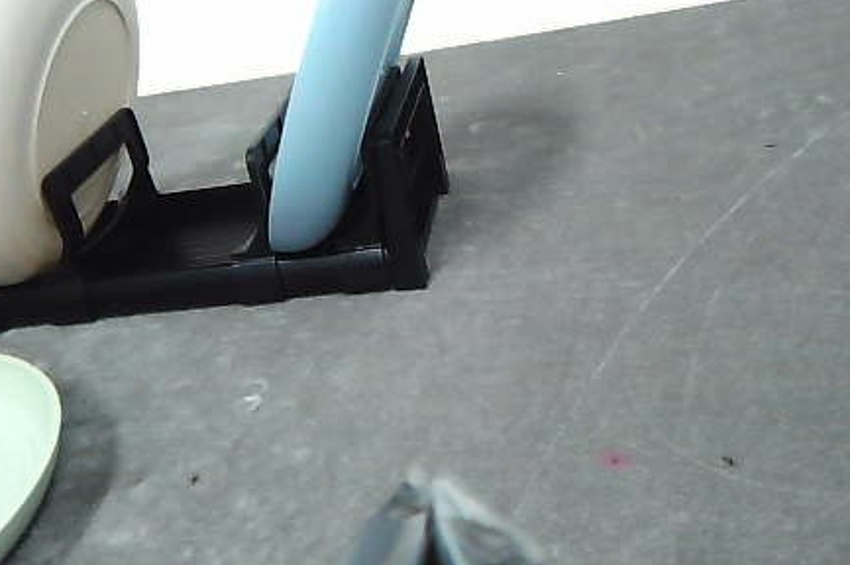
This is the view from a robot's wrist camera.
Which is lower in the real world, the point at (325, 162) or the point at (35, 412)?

It's the point at (35, 412).

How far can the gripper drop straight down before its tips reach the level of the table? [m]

The tips are 0.119 m up.

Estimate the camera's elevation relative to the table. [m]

The camera is at 0.213 m.

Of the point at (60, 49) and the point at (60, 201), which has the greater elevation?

The point at (60, 49) is higher.

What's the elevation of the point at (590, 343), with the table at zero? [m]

Its height is 0.000 m.

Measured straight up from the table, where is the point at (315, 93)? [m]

It's 0.106 m up.

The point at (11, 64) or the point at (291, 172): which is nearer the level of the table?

The point at (291, 172) is lower.

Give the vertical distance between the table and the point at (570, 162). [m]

Its height is 0.000 m.

